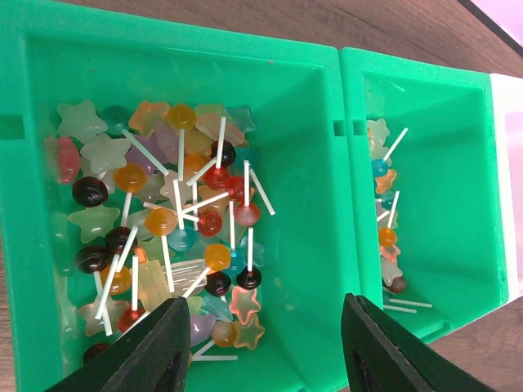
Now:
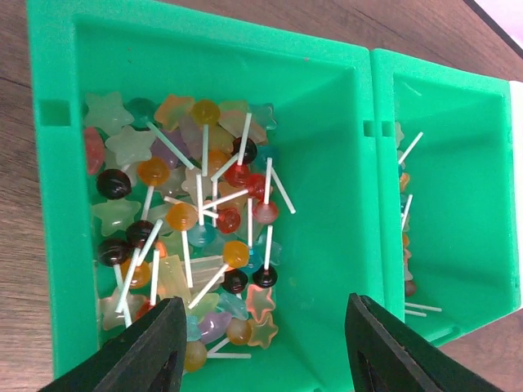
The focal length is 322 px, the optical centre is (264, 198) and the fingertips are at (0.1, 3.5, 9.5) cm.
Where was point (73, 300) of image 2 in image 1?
[34, 311]
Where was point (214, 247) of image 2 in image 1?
[196, 251]
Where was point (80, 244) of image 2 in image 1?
[39, 255]
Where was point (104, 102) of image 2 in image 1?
[76, 111]
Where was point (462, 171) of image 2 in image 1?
[447, 166]
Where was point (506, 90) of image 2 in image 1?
[486, 83]
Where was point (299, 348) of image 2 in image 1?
[286, 348]
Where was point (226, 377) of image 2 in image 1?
[212, 380]
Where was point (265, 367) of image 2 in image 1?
[252, 369]
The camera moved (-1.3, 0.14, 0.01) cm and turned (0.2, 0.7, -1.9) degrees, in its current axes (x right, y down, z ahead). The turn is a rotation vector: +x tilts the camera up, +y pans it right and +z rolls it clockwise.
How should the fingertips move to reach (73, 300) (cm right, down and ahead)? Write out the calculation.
Same point in image 1: (34, 311)
Lens distortion: small
With the camera's turn undone = (34, 311) rotated by (-0.2, -0.7, 1.9) degrees = (24, 305)
Shift in x = 24 - 73 = -49 px
Pixels from centre = 24 - 264 = -240 px
Depth = (focal length * move right - pixels from centre * move ahead) / shift = (322 * (-1.3) - (-240) * 0.01) / (-49) = (-418.6 - (-2.4)) / (-49) = -416.2 / (-49) = 8.5 cm
Right of the camera = (x - centre x) * depth / focal length = (73 - 264) * 8.5 / 322 = -5.0 cm
Down from the camera = (y - centre y) * depth / focal length = (300 - 198) * 8.5 / 322 = 2.7 cm
Offset = (right, down, depth) - fingertips = (-5.0, 2.7, 8.5) - (0.1, 3.5, 9.5) = (-5.1, -0.8, -1.0) cm
Between the fingers? no
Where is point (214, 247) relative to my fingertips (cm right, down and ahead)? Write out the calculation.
Same point in image 1: (196, 251)
Lens distortion: small
With the camera's turn undone = (196, 251) rotated by (-0.2, -0.7, 1.9) degrees = (190, 250)
Shift in x = 190 - 214 = -24 px
Pixels from centre = 190 - 264 = -74 px
Depth = (focal length * move right - pixels from centre * move ahead) / shift = (322 * (-1.3) - (-74) * 0.01) / (-24) = (-418.6 - (-0.74)) / (-24) = -417.86 / (-24) = 17.4 cm
Right of the camera = (x - centre x) * depth / focal length = (214 - 264) * 17.4 / 322 = -2.7 cm
Down from the camera = (y - centre y) * depth / focal length = (247 - 198) * 17.4 / 322 = 2.6 cm
Offset = (right, down, depth) - fingertips = (-2.7, 2.6, 17.4) - (0.1, 3.5, 9.5) = (-2.8, -0.9, 7.9) cm
Between the fingers? no
